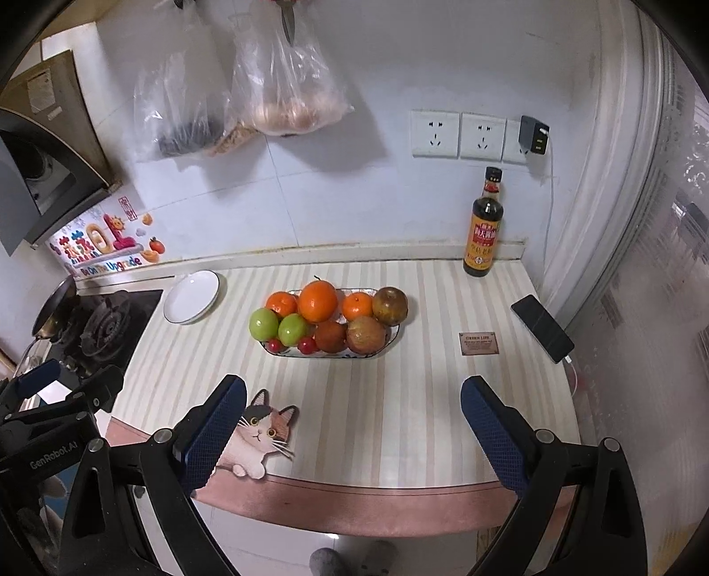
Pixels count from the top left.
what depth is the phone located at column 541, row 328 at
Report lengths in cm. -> Approximately 45.2 cm.
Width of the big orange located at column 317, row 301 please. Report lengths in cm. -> Roughly 7.6 cm.
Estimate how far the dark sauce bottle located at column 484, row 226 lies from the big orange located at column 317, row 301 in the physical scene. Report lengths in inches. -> The distance is about 13.6 in.
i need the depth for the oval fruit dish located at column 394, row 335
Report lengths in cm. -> Somewhere near 47.3 cm.
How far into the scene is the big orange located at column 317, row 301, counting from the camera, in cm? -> The big orange located at column 317, row 301 sits about 48.6 cm away.
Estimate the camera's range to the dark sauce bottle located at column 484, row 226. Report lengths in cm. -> 47.0 cm or so.
